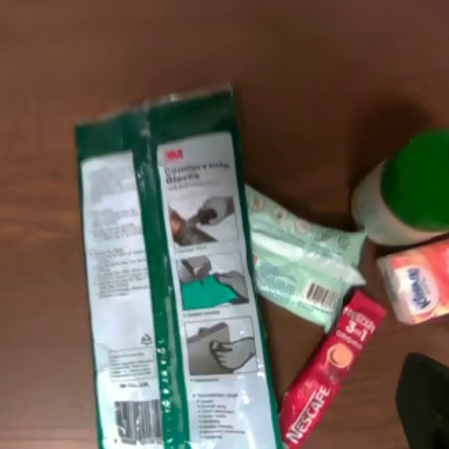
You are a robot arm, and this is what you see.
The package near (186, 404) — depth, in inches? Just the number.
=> 13
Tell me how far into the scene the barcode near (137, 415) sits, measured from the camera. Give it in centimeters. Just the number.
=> 33
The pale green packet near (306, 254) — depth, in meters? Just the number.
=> 0.34
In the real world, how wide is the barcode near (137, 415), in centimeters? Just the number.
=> 3
